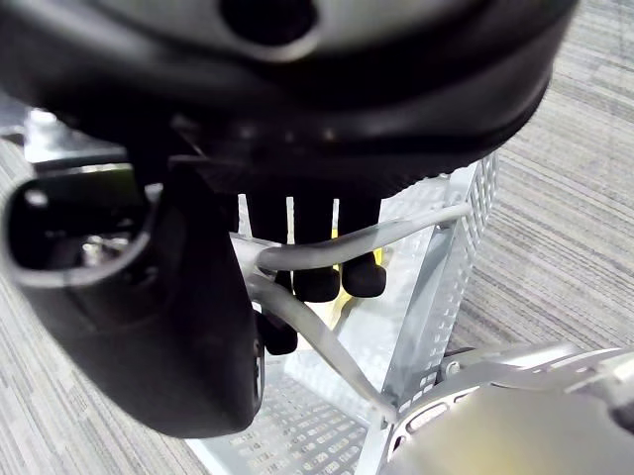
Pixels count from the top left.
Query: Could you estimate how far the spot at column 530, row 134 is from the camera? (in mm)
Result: 644 millimeters
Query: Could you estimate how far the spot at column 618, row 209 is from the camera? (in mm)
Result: 557 millimeters
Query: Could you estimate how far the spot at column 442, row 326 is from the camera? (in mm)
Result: 207 millimeters
